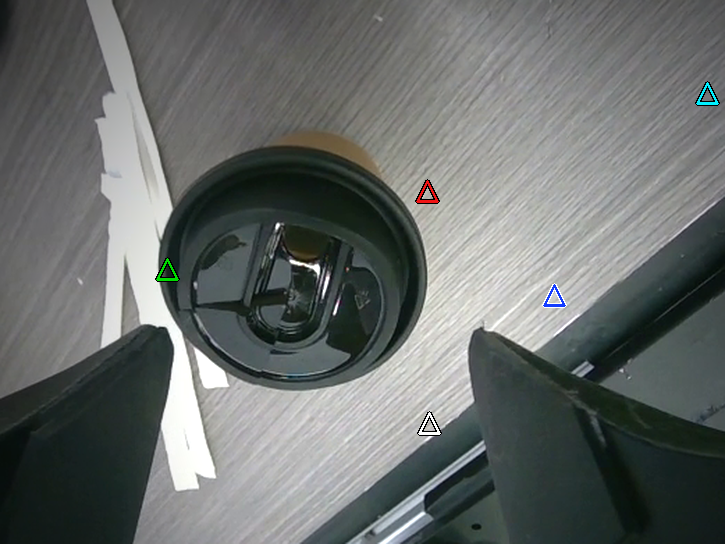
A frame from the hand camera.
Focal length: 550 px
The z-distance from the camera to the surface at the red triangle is 26.3 cm.
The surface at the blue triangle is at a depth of 28.7 cm.
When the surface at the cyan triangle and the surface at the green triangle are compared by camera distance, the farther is the surface at the cyan triangle.
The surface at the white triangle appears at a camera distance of 32.9 cm.
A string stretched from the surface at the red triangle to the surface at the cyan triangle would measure 12.5 cm.
